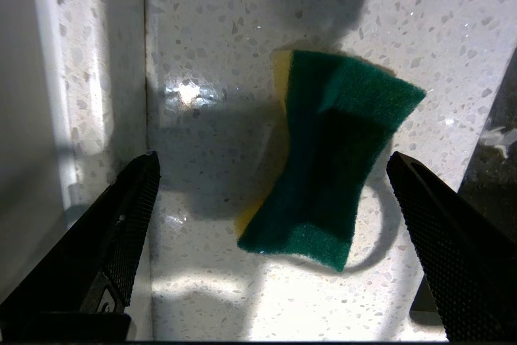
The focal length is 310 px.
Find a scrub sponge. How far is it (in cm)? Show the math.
Position in the image: (324, 157)
Opposite edges: (309, 257), (357, 59)
Span in pixels = sqrt((357 - 309)^2 + (257 - 59)^2) = 204 px
Physical span ≈ 8.4 cm
Depth = focal length * physical span / span in pixels = 310 * 8.4 / 204 = 12.8 cm
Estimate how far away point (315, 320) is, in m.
0.182
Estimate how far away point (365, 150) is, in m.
0.120
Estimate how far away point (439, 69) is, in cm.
13.0
